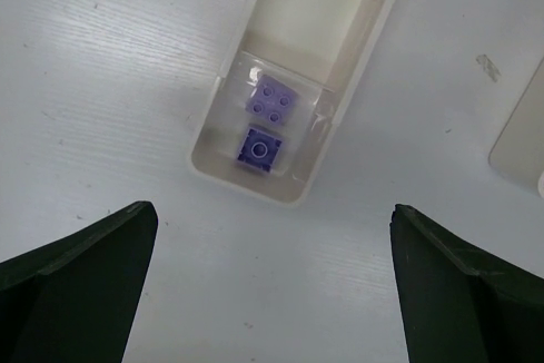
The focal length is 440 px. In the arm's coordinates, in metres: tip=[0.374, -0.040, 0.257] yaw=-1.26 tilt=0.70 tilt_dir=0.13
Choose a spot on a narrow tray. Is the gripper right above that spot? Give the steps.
Narrow tray: pixel (306, 38)
Spot straight below the gripper: (236, 130)
Gap right in the picture: about 0.060 m
Gap up in the picture: about 0.078 m
Picture right, in the arm's axes = (cos(yaw), sin(yaw)) = (cos(-1.26), sin(-1.26)) = (0.306, -0.952)
Picture up, in the arm's axes = (-sin(yaw), cos(yaw)) = (0.952, 0.306)
Move = gap right * picture right + gap up * picture up = 0.060 * (0.306, -0.952) + 0.078 * (0.952, 0.306) = (0.093, -0.033) m
Target = tip + move = (0.374, -0.040) + (0.093, -0.033) = (0.467, -0.073) m
Length of the move = sqrt(0.093^2 + (-0.033)^2) = 0.099 m
Lined up (within 0.02 m)? 0.099 >= 0.02, so no
